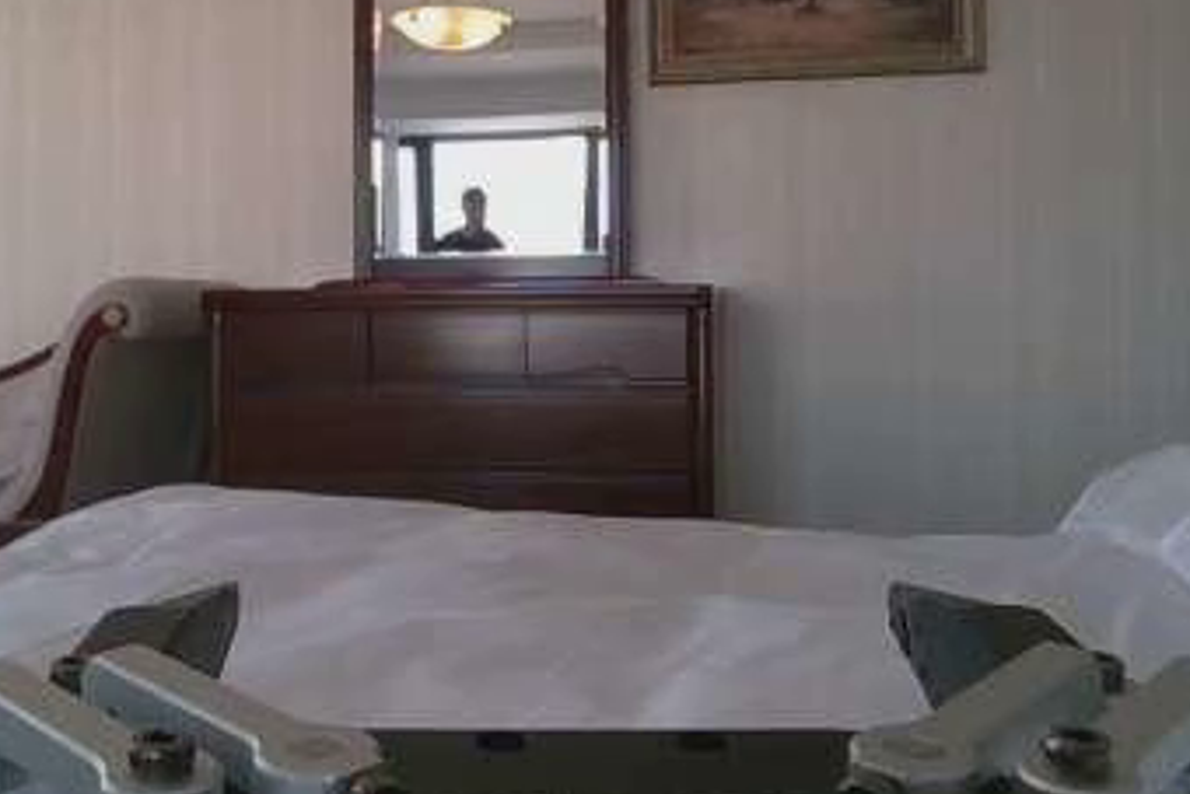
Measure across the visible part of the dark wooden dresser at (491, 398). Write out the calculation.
Real span ≈ 111.9 cm
Opposite edges: (215, 398), (712, 398)
Apparent span = 712 − 215 = 497 px
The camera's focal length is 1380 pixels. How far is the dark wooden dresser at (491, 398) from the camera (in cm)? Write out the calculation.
Depth = focal length × real span / apparent span = 1380 × 111.9 / 497 = 310.7 cm
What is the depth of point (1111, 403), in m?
3.15
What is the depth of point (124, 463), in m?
3.13
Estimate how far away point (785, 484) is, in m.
3.31
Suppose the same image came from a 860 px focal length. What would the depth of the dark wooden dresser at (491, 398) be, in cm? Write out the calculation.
Depth = focal length × real span / apparent span = 860 × 111.9 / 497 = 193.6 cm
